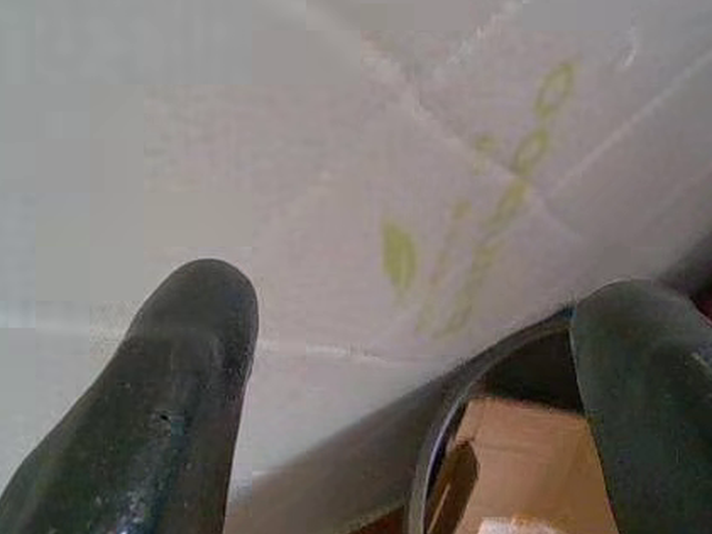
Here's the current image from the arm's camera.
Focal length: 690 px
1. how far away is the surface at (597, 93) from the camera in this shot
24.2 cm
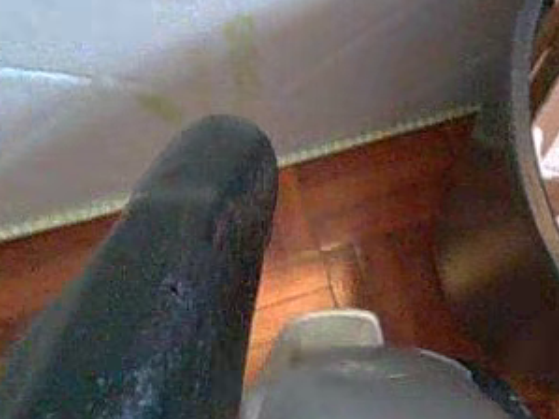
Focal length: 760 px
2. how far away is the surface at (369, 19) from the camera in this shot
38.9 cm
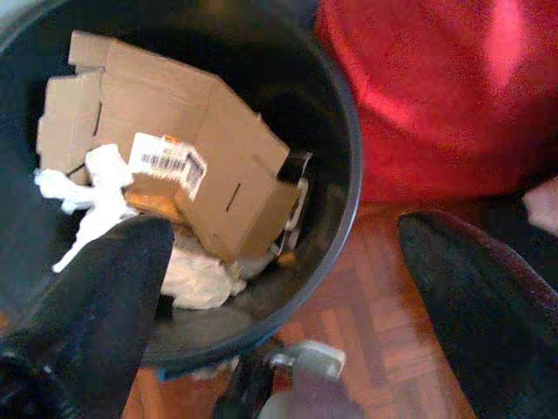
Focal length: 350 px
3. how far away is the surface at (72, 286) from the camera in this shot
6.3 cm
